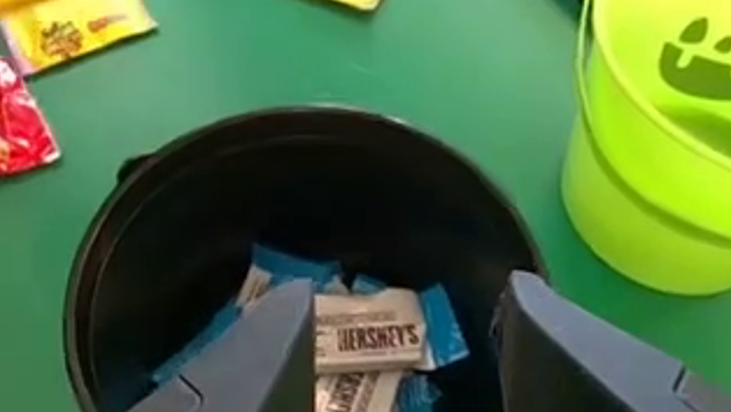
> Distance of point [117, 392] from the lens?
24.7 cm
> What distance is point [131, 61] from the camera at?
42.4 cm
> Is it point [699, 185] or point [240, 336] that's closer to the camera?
point [240, 336]
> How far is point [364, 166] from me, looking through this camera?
28.5 cm
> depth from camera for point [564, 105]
43.2 cm
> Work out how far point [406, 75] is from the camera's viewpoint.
43.5 cm
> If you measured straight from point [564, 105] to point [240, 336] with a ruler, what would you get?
37.9 cm
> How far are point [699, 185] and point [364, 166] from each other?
12.4 cm
